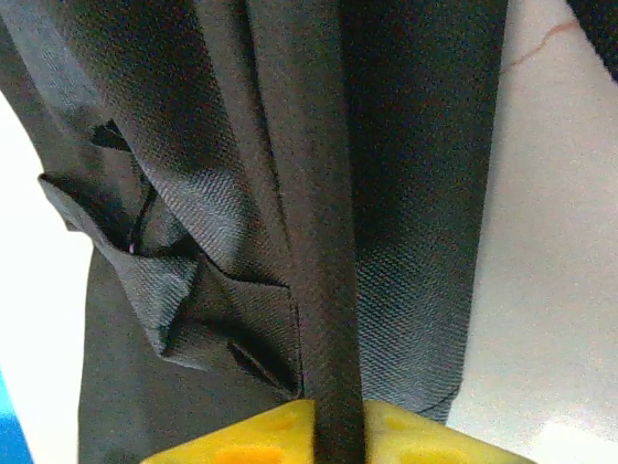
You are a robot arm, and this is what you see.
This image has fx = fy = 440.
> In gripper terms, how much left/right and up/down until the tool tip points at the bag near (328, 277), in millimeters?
left 3, then up 37
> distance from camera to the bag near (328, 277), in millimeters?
73
